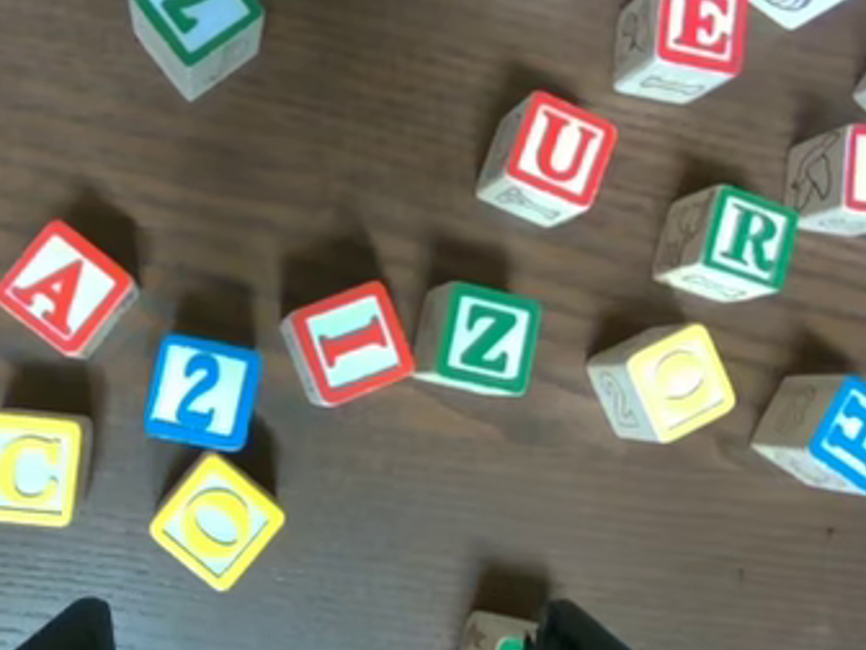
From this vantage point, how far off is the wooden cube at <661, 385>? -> 263 mm
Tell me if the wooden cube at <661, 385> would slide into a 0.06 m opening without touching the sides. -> yes
